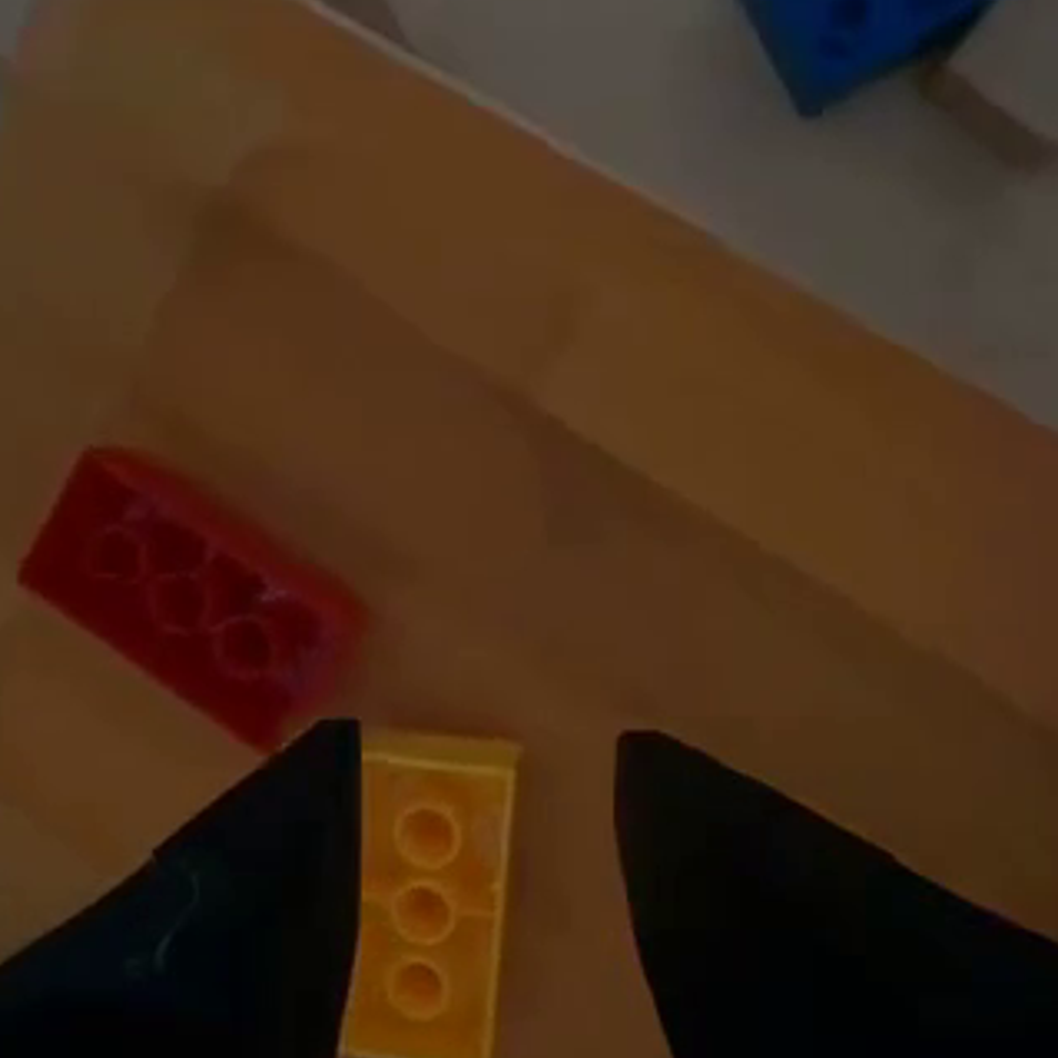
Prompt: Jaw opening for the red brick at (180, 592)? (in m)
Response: 0.04 meters

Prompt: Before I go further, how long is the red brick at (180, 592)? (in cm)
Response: Maybe 7 centimeters.

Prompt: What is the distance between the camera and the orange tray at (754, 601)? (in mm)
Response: 216 millimeters.

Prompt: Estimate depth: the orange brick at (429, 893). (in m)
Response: That's 0.21 meters.

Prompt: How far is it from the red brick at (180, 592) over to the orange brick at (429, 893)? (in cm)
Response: That's roughly 8 centimeters.

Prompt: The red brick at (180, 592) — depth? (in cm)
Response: That's 22 centimeters.

